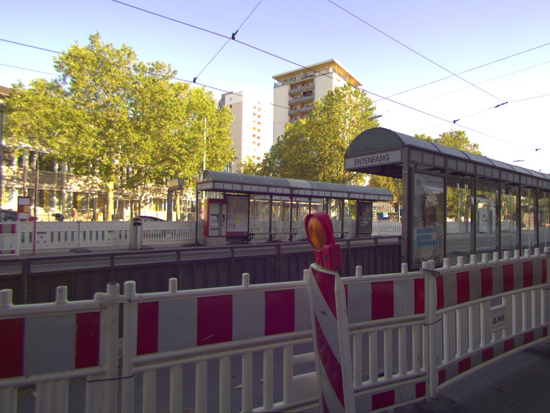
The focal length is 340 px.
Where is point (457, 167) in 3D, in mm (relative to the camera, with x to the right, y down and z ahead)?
(4103, -851, 7577)

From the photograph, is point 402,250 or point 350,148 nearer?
point 402,250

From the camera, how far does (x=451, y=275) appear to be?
752 cm

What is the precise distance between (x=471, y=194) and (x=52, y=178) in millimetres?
40389

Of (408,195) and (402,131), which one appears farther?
(402,131)

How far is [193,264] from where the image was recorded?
9.55 m

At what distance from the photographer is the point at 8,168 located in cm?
3301

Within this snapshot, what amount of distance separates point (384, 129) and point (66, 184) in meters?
39.9

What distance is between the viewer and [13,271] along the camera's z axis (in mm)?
8335

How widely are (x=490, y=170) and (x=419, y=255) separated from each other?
12.2 ft

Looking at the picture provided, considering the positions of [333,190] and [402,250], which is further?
[333,190]

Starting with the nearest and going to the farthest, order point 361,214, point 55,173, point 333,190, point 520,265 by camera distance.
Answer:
point 520,265
point 333,190
point 361,214
point 55,173

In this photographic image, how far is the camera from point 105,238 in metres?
12.8

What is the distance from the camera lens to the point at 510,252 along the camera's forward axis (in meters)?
3.36

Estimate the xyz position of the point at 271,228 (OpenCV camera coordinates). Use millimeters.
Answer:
(-169, 1086, 17353)

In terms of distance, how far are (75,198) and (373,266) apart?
41.4 metres

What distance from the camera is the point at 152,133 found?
36.2 meters

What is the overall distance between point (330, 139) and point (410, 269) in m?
37.2

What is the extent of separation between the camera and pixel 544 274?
3.62 meters

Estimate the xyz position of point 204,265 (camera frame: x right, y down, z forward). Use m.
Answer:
(-1.99, 1.60, 9.56)

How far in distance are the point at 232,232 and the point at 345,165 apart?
350 inches

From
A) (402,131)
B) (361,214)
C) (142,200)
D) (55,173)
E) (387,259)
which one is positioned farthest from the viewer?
(142,200)

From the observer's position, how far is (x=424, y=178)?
22.4ft
